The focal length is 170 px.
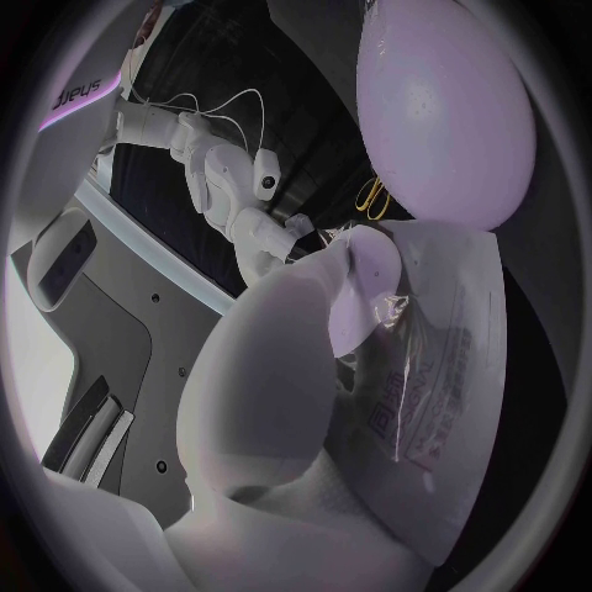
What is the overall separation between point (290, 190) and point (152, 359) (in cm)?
149.9

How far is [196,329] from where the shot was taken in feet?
4.534

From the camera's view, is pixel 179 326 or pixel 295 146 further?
pixel 179 326

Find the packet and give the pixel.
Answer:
(450,358)

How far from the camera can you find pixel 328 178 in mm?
1015

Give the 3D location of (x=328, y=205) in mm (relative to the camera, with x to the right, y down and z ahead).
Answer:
(230, -533, 1144)

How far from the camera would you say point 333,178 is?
1009mm

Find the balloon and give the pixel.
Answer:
(444, 104)

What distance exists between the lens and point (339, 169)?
38.00 inches

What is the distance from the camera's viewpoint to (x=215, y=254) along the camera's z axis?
145.0 centimetres

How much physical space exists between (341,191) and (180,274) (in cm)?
156.0

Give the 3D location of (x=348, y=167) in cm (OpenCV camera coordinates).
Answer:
(33.5, -67.7, 94.3)

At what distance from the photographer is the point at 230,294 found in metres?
1.784

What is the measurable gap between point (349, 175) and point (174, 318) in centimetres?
167.3

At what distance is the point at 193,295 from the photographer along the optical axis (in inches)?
57.55

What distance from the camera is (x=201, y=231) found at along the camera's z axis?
1.282 m

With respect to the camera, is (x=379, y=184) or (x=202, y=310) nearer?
(x=379, y=184)

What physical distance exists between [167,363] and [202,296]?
2.098 feet

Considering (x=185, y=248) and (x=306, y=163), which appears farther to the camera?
(x=185, y=248)
